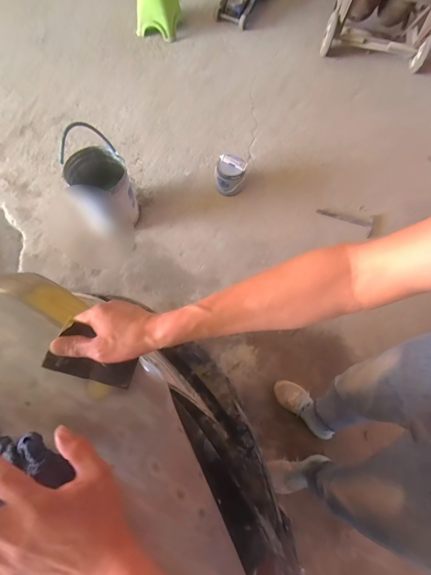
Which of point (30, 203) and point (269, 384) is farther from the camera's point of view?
point (30, 203)

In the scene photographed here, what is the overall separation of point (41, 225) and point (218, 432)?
5.150 feet

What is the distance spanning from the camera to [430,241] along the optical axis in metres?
0.284

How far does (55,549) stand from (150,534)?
115 millimetres

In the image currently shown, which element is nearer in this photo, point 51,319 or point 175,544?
point 175,544

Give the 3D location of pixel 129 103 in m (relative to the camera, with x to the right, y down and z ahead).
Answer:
(-0.580, -1.239, 1.991)

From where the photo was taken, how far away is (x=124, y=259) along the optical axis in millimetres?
1612

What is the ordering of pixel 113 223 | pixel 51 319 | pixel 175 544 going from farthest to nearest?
pixel 113 223
pixel 51 319
pixel 175 544

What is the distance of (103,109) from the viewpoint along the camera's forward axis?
203.0cm

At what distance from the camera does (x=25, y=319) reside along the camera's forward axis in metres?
0.440

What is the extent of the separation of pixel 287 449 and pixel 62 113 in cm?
247.0

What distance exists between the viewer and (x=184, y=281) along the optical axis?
1649 millimetres

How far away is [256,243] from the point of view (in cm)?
166.1

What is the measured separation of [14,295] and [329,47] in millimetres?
2751

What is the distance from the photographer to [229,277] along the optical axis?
62.69 inches

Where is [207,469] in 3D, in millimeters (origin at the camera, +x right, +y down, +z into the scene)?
(-16, 342, 558)

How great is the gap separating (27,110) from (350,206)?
2.164 metres

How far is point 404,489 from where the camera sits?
0.570 meters

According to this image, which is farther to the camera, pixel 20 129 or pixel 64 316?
pixel 20 129

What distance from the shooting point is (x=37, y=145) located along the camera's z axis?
185.2 centimetres

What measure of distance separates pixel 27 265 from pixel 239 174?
48.59 inches

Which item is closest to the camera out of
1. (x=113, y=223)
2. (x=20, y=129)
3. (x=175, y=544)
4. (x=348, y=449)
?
(x=175, y=544)

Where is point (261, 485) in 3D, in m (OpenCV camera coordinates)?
(0.112, 0.479, 0.716)
